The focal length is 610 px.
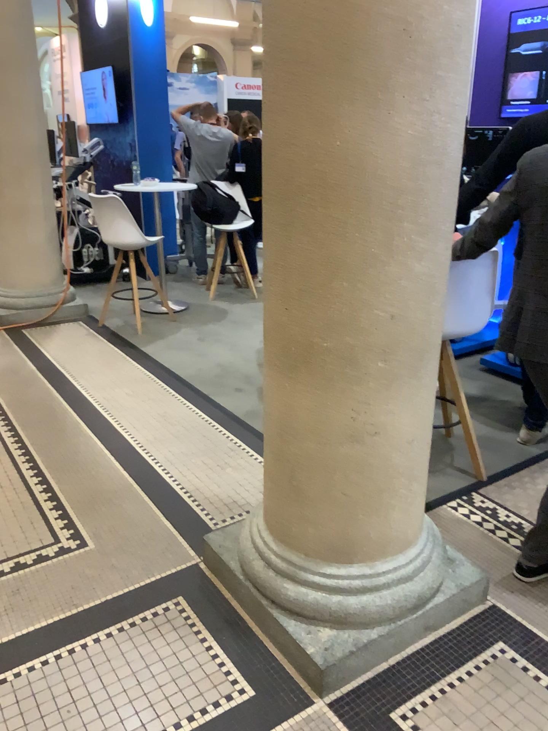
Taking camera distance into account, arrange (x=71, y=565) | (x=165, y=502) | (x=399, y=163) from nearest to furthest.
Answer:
(x=399, y=163), (x=71, y=565), (x=165, y=502)

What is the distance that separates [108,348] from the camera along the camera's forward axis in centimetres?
459

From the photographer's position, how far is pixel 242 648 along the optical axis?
74.6 inches

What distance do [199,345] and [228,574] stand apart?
267 centimetres

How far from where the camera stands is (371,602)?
6.01ft

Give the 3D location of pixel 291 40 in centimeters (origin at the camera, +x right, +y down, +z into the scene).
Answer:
(4, -76, 143)

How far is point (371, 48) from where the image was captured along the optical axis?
1.37 m

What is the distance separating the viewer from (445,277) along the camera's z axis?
1694 millimetres

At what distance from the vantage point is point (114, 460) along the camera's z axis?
9.92 ft

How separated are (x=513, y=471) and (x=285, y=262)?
5.90ft

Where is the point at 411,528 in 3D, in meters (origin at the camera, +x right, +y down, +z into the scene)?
(0.43, 0.52, 1.91)

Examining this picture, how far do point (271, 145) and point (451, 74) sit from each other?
1.53ft

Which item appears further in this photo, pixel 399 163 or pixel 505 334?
pixel 505 334

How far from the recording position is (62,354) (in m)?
4.51

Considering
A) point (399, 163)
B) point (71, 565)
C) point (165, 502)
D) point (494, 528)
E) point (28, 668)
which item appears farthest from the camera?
point (165, 502)

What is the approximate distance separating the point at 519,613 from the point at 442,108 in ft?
5.26

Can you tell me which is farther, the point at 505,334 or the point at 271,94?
the point at 505,334

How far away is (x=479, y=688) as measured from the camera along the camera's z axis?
176 centimetres

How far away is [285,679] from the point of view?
5.87 ft

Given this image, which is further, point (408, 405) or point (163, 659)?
point (163, 659)

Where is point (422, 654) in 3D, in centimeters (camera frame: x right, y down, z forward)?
(45, 89, 187)

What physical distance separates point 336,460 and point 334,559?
13.7 inches

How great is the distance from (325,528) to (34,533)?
131 centimetres
